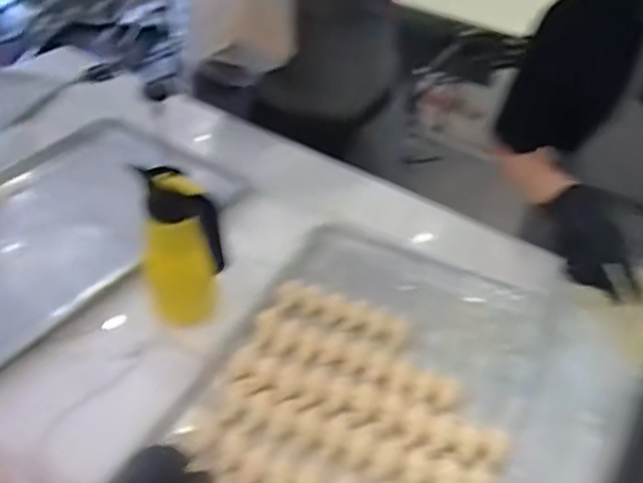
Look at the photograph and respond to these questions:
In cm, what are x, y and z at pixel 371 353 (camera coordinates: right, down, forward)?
(6.9, 15.4, 87.7)

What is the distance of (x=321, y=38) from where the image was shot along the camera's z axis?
3.898ft

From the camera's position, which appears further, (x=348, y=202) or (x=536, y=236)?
(x=348, y=202)

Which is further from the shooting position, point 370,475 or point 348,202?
point 348,202

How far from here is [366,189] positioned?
1303 millimetres

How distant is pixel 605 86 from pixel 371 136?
59.0 cm

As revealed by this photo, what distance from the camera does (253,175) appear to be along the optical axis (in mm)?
1169

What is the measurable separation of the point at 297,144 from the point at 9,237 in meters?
0.661

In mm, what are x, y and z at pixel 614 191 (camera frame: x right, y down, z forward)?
(439, -75, 969)

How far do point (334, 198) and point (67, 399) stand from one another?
614mm

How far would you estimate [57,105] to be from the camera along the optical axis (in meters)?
1.683

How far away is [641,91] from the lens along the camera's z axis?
0.904 meters

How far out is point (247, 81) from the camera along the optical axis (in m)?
1.308

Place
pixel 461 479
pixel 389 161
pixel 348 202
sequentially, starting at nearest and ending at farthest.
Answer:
pixel 461 479 < pixel 348 202 < pixel 389 161

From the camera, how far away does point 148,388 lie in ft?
2.994

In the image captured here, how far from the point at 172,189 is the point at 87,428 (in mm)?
351

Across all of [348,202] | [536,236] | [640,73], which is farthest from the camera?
[348,202]

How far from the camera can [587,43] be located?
0.939m

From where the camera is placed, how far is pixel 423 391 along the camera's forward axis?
828 millimetres

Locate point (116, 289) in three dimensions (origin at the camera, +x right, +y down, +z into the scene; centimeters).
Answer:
(-30.9, 7.3, 94.6)

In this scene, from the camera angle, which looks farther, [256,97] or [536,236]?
[256,97]

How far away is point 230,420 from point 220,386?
0.162 feet

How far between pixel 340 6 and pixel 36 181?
0.714m
